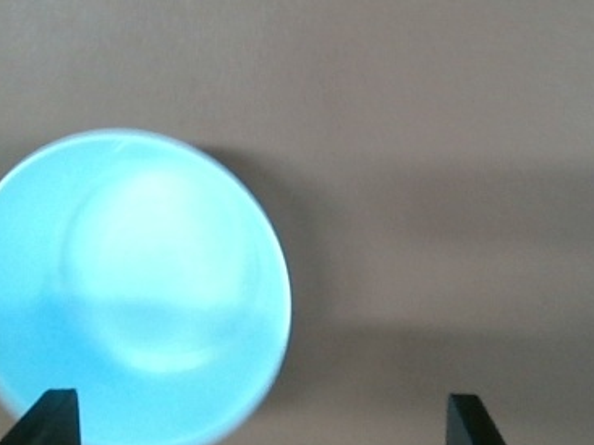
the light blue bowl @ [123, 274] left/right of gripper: left
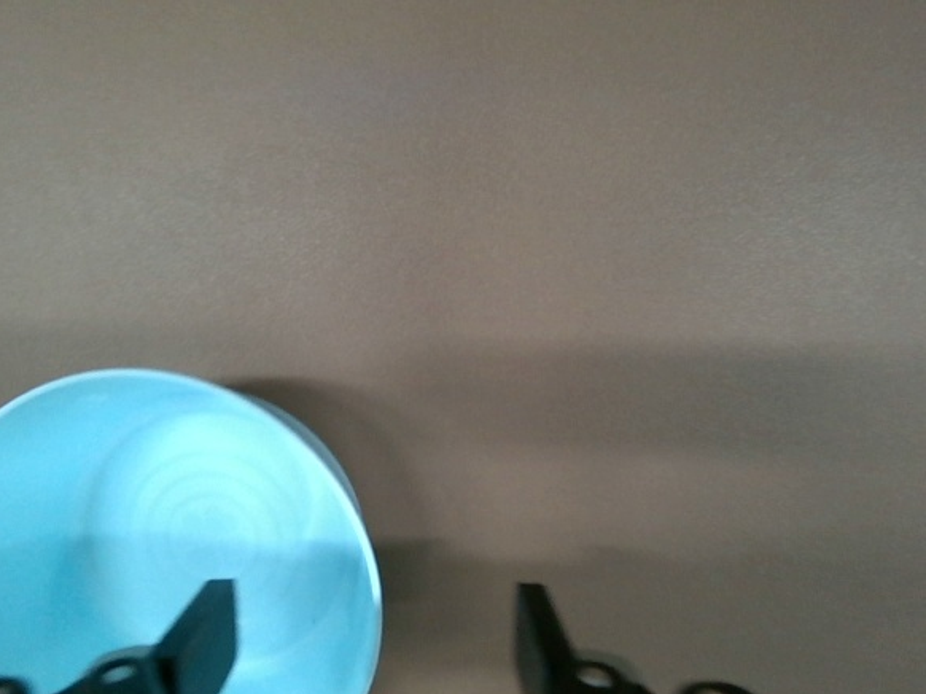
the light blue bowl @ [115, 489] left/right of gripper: left
